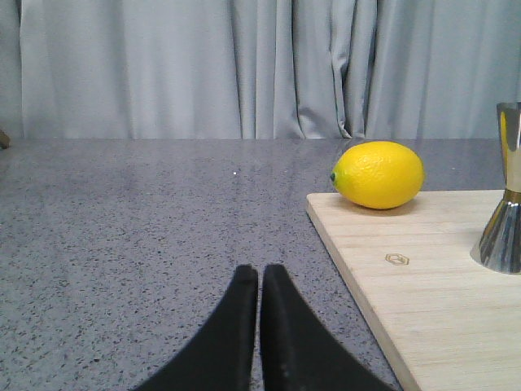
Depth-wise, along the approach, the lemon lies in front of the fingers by 9.2 inches.
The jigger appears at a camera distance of 11.4 inches.
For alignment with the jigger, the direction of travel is right.
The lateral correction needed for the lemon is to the right.
